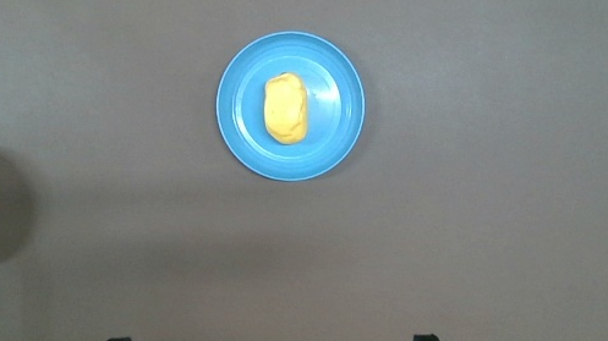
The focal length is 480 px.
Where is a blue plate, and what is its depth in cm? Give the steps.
Pixel: (306, 54)
Endpoints: (290, 32), (290, 180)
Apparent size = 180 - 32 = 148 px
True size ≈ 19.7 cm
Distance from the camera = focal length * true size / apparent size = 480 * 19.7 / 148 = 63.9 cm
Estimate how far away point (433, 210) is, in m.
0.658
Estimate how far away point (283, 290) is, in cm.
68.0
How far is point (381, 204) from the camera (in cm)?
66.0
